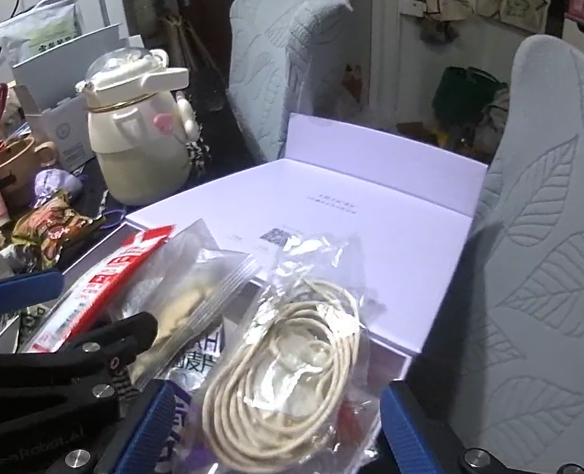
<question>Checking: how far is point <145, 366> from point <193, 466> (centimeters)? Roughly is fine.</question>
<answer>approx 6 cm</answer>
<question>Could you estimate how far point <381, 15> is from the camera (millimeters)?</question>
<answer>1513 mm or so.</answer>
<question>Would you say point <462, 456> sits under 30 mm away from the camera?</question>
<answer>no</answer>
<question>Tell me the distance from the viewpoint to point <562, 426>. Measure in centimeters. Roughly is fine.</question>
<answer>24 cm, roughly.</answer>
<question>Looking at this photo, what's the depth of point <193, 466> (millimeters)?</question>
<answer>Maybe 132 mm.</answer>
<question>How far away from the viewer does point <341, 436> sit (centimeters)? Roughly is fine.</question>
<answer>Estimated at 13 cm.</answer>
